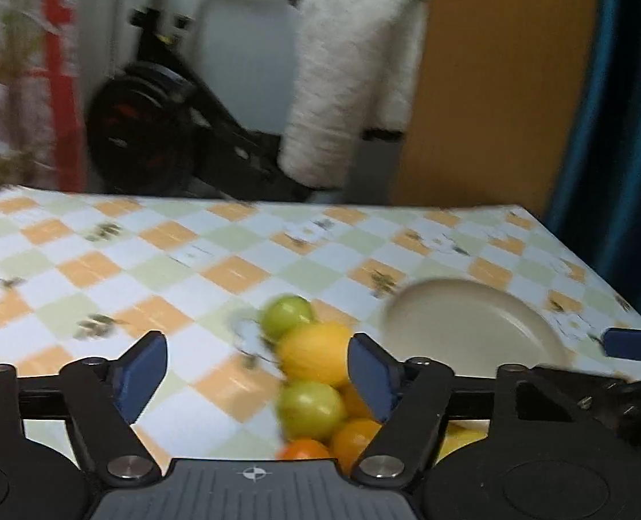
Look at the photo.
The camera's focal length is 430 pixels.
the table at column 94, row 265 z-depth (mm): 418
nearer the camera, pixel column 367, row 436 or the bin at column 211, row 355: Not in view.
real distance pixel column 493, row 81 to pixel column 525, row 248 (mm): 300
